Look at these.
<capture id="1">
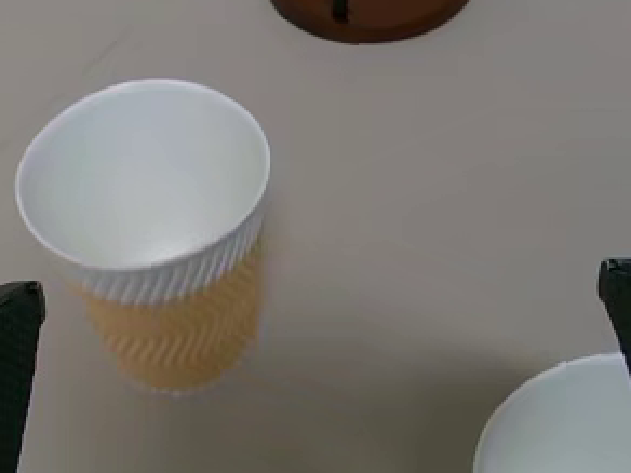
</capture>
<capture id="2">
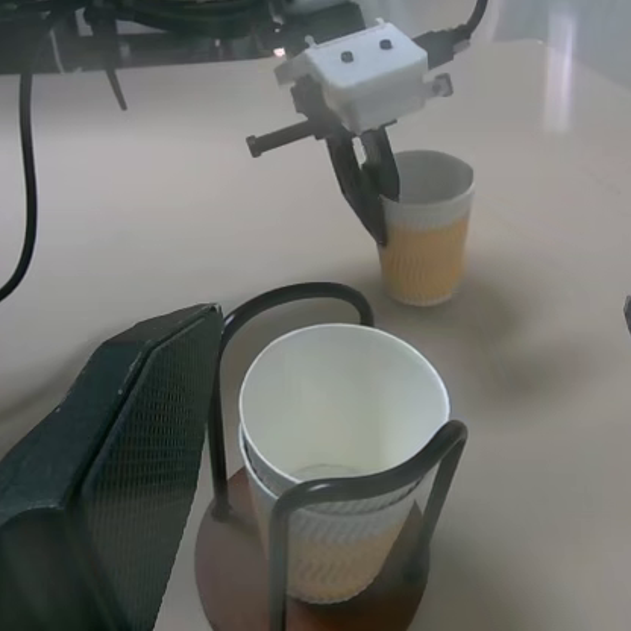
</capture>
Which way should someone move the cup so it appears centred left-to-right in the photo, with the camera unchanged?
left
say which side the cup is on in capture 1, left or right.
left
